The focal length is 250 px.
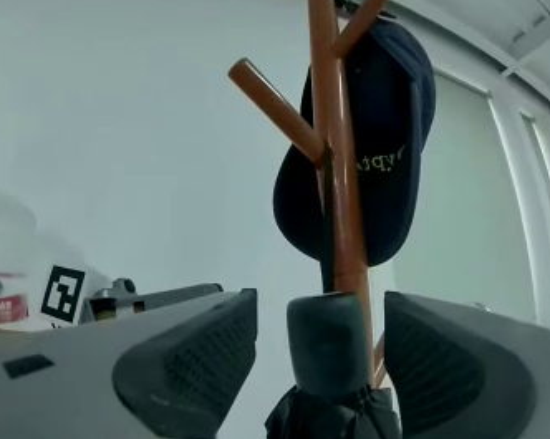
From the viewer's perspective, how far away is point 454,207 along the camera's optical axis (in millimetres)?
1209

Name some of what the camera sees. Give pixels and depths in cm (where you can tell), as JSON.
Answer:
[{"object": "dark navy cloth cap", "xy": [383, 158], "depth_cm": 18.1}, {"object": "black folded fabric umbrella", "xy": [327, 414]}]

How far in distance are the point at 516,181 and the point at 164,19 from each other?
2589mm

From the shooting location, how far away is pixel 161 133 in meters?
0.73

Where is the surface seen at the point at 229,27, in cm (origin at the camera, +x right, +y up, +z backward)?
(-21.7, 78.5, -85.5)

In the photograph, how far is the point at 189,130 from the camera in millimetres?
750

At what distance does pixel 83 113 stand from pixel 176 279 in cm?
59.1

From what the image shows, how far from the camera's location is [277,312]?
2.371ft

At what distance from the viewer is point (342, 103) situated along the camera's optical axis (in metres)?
0.19

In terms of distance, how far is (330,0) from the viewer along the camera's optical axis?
21.2 cm

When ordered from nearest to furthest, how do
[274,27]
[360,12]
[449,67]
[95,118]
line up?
1. [360,12]
2. [95,118]
3. [274,27]
4. [449,67]

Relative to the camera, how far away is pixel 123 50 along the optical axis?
72.9 cm

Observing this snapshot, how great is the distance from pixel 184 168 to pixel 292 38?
748 mm

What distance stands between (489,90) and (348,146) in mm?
2555

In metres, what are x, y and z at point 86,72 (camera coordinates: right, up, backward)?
(-0.678, 0.471, -0.686)

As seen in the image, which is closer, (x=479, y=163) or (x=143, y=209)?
(x=143, y=209)

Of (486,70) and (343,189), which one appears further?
(486,70)

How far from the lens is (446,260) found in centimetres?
111.5
